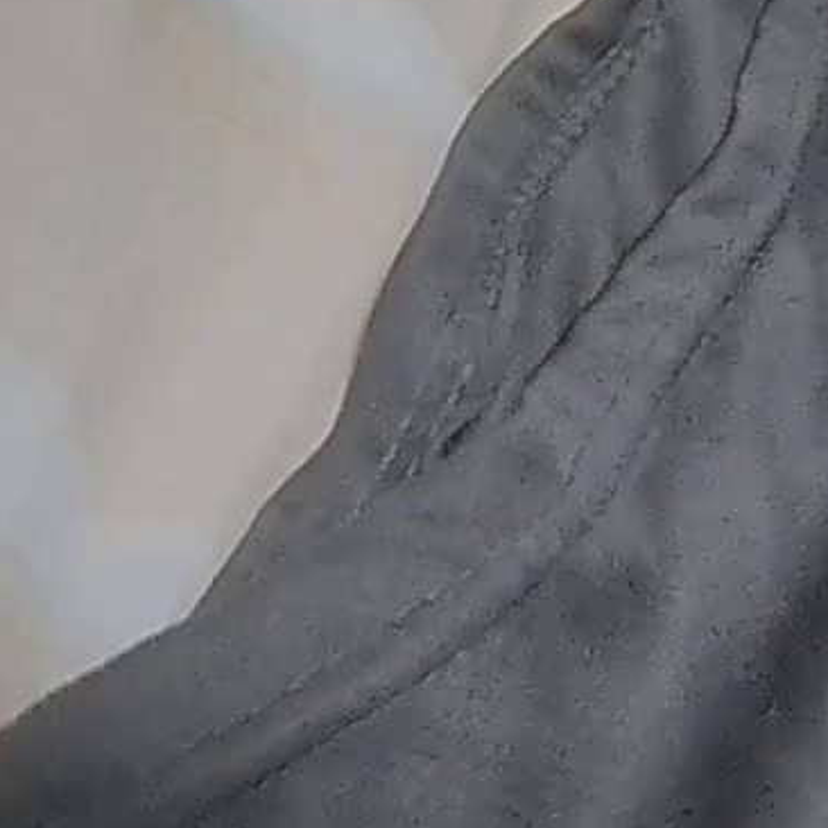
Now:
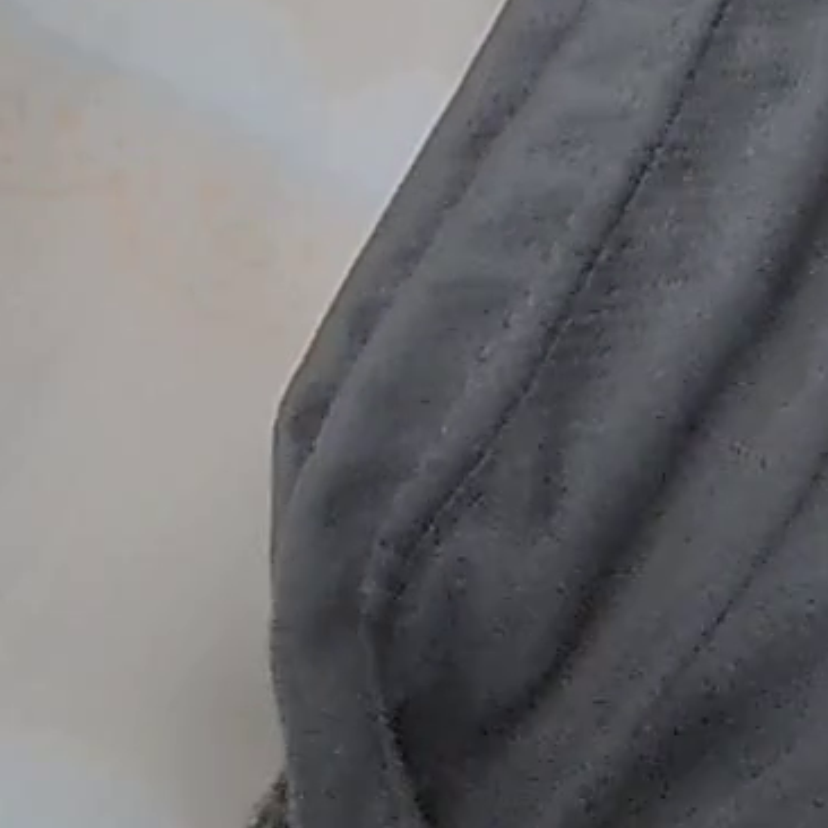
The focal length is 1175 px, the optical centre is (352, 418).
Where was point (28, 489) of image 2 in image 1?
out of view
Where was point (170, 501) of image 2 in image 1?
out of view
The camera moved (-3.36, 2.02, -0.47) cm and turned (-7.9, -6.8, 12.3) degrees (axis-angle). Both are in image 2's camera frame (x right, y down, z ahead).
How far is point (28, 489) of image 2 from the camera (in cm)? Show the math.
Same point in image 1: out of view, so can't triangulate
Estimated depth ≈ 10.6 cm
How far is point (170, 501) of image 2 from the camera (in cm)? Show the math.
Same point in image 1: out of view, so can't triangulate
Estimated depth ≈ 10.8 cm
